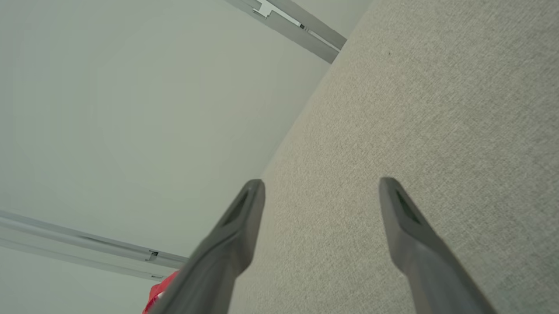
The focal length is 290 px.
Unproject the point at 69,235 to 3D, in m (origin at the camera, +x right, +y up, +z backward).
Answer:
(-0.791, -0.297, -1.147)

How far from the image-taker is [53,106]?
844mm

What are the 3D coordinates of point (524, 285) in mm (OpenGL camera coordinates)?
(116, -62, -121)

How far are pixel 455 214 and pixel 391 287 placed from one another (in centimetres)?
6.6

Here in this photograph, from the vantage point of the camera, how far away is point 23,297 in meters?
1.02

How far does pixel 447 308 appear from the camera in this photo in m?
0.06

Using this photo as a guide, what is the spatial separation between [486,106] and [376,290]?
0.466 ft

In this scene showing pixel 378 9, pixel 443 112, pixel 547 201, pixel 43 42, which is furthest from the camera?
pixel 43 42

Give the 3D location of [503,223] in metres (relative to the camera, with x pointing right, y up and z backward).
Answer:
(0.116, -0.035, -0.135)

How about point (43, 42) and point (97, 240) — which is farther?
point (97, 240)

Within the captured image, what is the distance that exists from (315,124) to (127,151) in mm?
744

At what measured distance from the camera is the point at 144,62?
0.78 m

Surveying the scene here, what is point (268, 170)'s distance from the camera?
1.788 ft

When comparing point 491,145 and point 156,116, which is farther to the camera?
point 156,116

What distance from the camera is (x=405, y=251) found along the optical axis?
7.8 centimetres

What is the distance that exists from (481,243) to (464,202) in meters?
0.03

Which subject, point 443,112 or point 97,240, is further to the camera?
point 97,240

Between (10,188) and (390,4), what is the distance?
4.092ft

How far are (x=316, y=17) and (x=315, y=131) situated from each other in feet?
1.49

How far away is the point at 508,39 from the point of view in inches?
6.50

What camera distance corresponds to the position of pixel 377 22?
0.35 m

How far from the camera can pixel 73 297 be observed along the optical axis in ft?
3.56

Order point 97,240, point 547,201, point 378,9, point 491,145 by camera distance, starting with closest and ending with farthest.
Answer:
1. point 547,201
2. point 491,145
3. point 378,9
4. point 97,240
